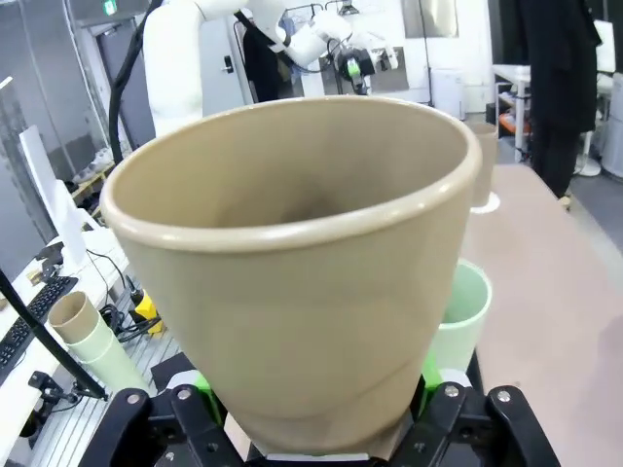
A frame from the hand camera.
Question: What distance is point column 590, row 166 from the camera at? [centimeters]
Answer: 222.5 cm

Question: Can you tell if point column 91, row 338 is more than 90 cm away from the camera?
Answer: No

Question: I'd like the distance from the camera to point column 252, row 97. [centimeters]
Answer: 374.3 cm

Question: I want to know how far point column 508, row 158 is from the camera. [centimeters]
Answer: 260.7 cm

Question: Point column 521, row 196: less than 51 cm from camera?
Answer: No

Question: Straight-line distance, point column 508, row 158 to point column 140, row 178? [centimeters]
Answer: 311.4 cm

